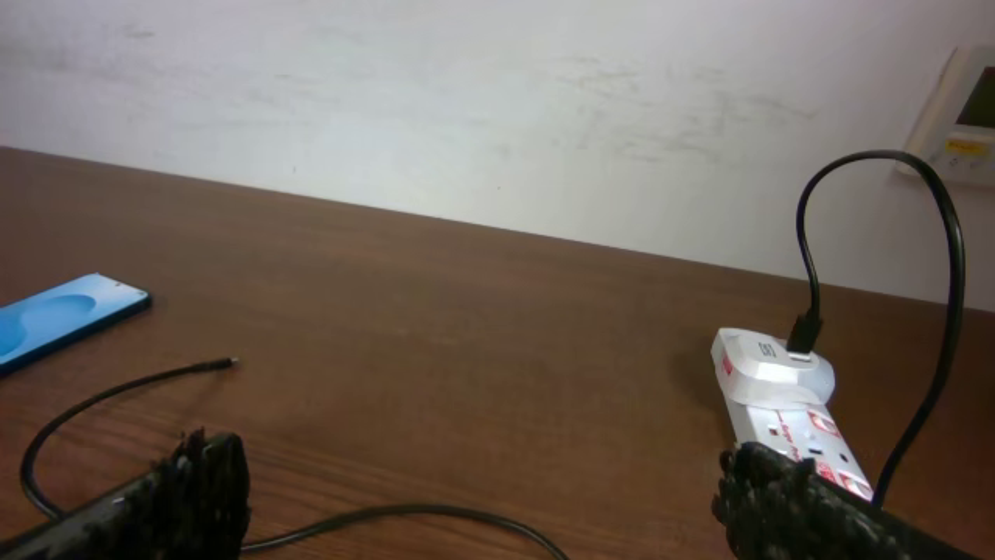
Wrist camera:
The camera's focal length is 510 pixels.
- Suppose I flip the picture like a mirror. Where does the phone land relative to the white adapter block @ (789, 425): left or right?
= right
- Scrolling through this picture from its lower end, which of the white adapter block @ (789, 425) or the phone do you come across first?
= the white adapter block
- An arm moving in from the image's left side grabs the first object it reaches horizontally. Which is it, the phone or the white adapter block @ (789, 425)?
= the phone
